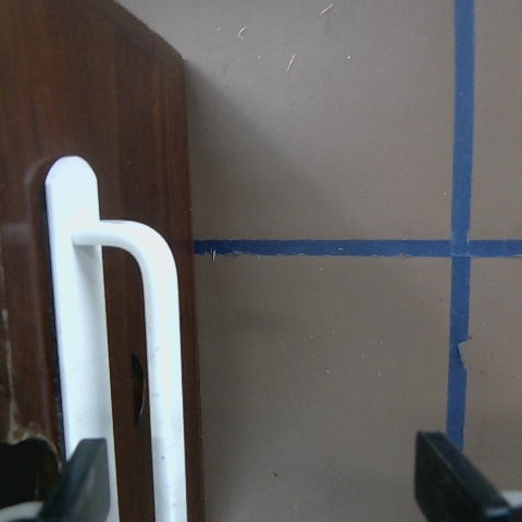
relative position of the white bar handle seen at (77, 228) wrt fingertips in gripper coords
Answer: 2.3 in left, 2.7 in up and 0.3 in forward
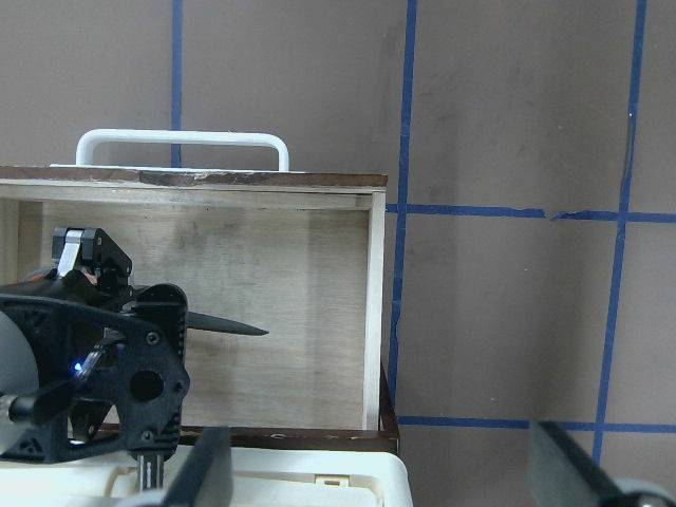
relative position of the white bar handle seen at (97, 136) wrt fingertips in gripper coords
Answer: 8.0 in left, 5.1 in up and 9.3 in forward
